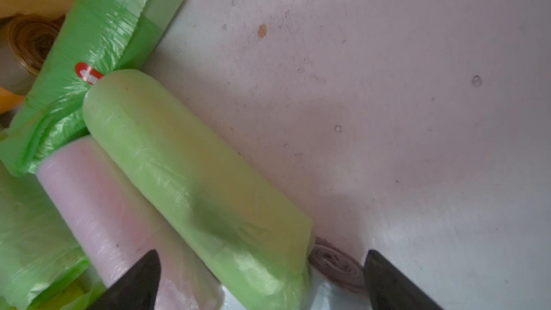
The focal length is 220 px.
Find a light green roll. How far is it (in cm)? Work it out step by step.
Pixel: (238, 221)
Endpoints: (109, 74), (305, 295)
Apparent span = sqrt((305 - 109)**2 + (295 - 74)**2) = 295 px
Actual span ~ 15.4 cm
Depth = focal length * actual span / apparent span = 220 * 15.4 / 295 = 11.5 cm
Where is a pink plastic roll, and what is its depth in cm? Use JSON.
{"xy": [117, 225], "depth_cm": 12.7}
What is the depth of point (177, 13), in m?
0.158
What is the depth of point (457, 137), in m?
0.129
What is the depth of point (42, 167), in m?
0.132
